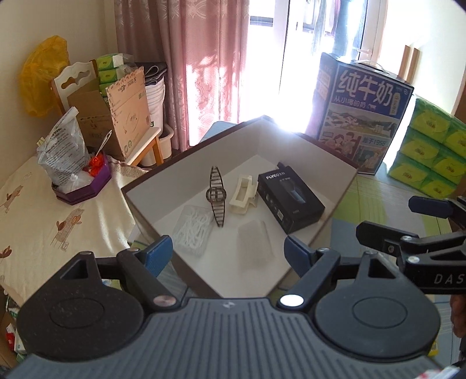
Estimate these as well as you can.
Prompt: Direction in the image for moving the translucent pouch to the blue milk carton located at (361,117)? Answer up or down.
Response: up

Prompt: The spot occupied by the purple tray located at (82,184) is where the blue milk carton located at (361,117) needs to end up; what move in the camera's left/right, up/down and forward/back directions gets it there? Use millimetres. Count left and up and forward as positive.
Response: [+932, -149, +366]

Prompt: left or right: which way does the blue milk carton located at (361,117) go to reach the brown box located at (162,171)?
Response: left

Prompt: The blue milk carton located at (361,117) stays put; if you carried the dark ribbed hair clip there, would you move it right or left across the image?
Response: right

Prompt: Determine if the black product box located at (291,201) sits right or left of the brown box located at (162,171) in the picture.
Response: right

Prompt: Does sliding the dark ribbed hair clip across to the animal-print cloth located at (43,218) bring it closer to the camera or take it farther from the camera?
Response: farther

